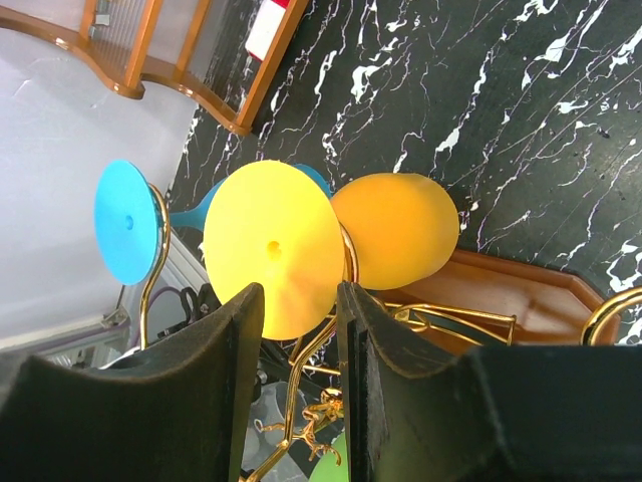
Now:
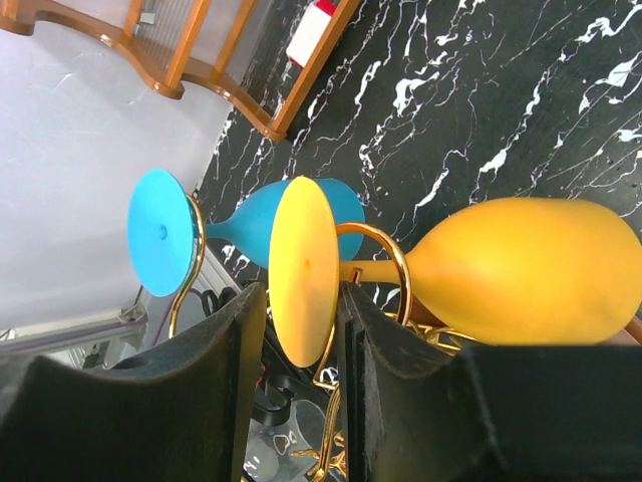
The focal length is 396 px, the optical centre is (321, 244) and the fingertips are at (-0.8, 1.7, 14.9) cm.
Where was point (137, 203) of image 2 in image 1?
[102, 195]
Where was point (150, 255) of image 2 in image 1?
[118, 245]
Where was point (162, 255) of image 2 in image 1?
[129, 245]
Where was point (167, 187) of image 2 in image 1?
[129, 177]
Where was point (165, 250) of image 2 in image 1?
[131, 240]
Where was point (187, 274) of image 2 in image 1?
[154, 261]
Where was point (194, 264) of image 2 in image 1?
[160, 251]
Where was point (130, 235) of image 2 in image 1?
[97, 228]
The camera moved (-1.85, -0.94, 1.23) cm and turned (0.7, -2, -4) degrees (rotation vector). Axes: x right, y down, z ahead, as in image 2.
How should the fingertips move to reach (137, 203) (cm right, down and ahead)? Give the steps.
Match in image 1: (102, 195)
Lens distortion: too large to triangulate
Estimated depth ≈ 24.5 cm
Right of the camera = (x - centre x) * depth / focal length = (137 - 321) * 24.5 / 396 = -11.4 cm
Down from the camera = (y - centre y) * depth / focal length = (203 - 244) * 24.5 / 396 = -2.5 cm
Offset = (right, down, depth) - fingertips = (-11.4, -2.5, 24.5) - (-0.8, 1.7, 14.9) = (-10.6, -4.2, 9.6) cm
Between the fingers? no
